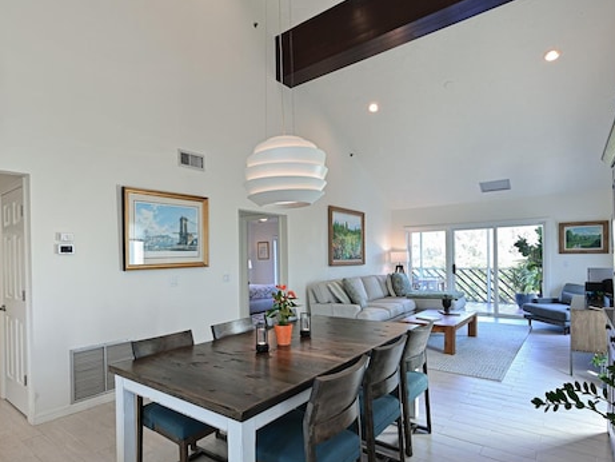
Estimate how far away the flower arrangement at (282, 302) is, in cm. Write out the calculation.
Opposite edges: (282, 284), (282, 324)
Actual size ≈ 26.3 cm
Size in pixels = 324 - 284 = 40 px
Focal length ≈ 380 px
Depth = focal length * actual size / size in pixels = 380 * 26.3 / 40 = 249.8 cm
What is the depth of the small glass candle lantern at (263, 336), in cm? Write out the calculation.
Opposite edges: (262, 322), (262, 353)
Actual size ≈ 19.8 cm
Size in pixels = 353 - 322 = 31 px
Depth = focal length * actual size / size in pixels = 380 * 19.8 / 31 = 242.7 cm
